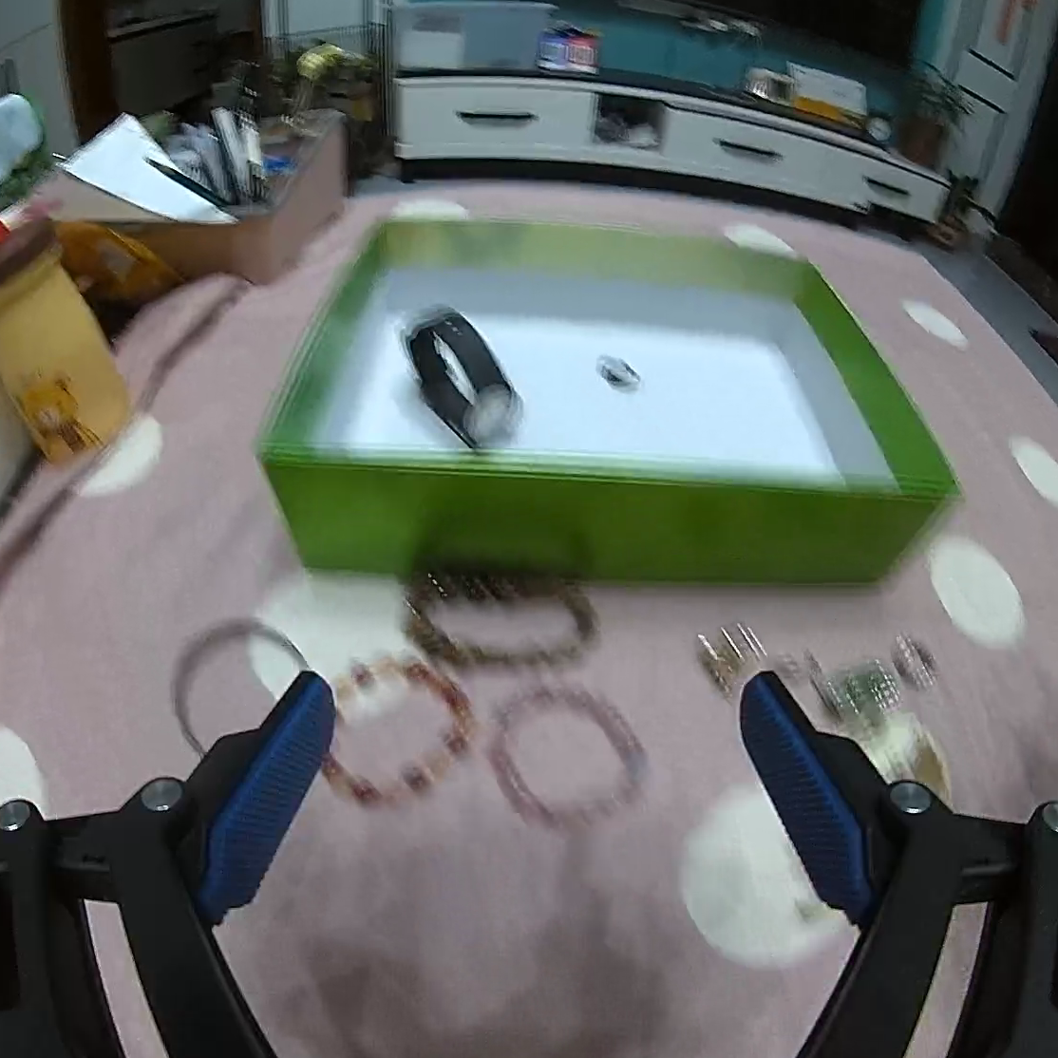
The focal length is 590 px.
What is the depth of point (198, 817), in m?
0.07
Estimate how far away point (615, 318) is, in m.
0.37
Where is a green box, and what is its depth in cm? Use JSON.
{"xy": [595, 519], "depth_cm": 20.9}
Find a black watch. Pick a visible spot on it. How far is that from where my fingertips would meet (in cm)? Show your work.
Where the fingertips would meet: at (534, 670), depth ≈ 13.1 cm
Black watch: at (484, 415), depth ≈ 27.4 cm
Ahead = object depth - fingertip depth = 27.4 - 13.1 = 14.3 cm
Right of the fingertips ≈ -2.4 cm
Down from the fingertips ≈ -8.4 cm
Total distance = sqrt(ahead^2 + right^2 + down^2) = sqrt(14.3^2 + (-2.4)^2 + (-8.4)^2) = 16.8 cm
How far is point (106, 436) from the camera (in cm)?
27.7
